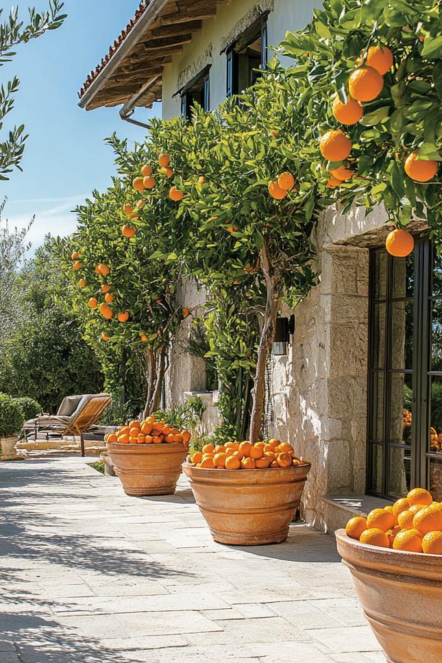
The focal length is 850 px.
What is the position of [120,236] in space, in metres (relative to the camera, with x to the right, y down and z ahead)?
(-1.23, -1.15, 10.28)

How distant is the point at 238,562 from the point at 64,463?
814cm

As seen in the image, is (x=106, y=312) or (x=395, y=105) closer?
(x=395, y=105)

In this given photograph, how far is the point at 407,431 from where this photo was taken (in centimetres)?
614

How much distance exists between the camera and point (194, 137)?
737 cm

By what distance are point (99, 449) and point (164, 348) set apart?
4.22 meters

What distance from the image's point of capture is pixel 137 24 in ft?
30.8

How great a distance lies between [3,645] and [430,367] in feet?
10.7

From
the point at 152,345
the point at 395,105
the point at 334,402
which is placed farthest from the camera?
the point at 152,345

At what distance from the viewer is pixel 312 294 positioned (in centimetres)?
713

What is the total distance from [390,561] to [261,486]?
287cm

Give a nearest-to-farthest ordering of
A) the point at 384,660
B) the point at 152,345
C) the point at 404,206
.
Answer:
the point at 404,206
the point at 384,660
the point at 152,345

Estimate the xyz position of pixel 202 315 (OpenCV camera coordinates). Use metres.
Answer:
(-0.23, -0.20, 10.67)

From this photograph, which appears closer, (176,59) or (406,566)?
(406,566)

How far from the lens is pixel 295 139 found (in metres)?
5.80

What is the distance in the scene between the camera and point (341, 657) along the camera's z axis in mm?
3961

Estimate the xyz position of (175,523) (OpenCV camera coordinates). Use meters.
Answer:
(-0.40, 1.67, 7.47)

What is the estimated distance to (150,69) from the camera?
12836mm

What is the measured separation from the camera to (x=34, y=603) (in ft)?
15.9

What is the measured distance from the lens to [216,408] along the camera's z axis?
9.84 meters

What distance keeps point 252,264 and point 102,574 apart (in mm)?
2851

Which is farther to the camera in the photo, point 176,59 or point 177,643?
point 176,59

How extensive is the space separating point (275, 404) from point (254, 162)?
278 centimetres
